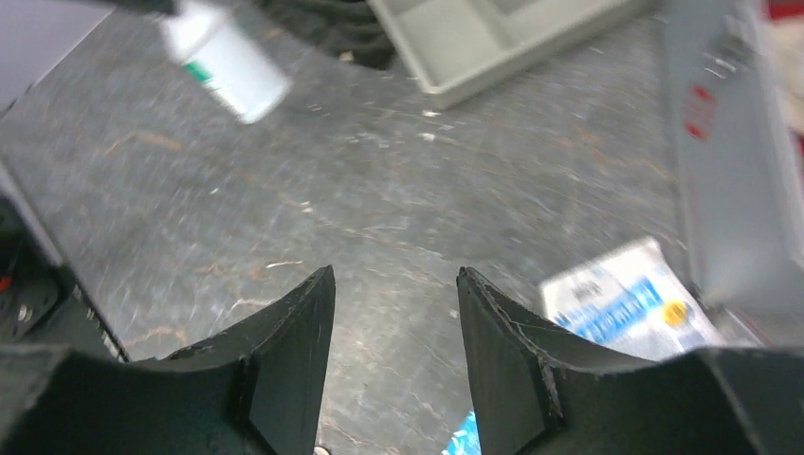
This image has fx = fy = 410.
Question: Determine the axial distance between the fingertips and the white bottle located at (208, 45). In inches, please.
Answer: approximately 6.6 inches

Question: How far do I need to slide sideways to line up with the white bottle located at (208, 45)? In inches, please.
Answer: left: 4.7 inches

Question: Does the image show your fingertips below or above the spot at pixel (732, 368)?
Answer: above

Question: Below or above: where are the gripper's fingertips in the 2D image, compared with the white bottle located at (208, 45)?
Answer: below

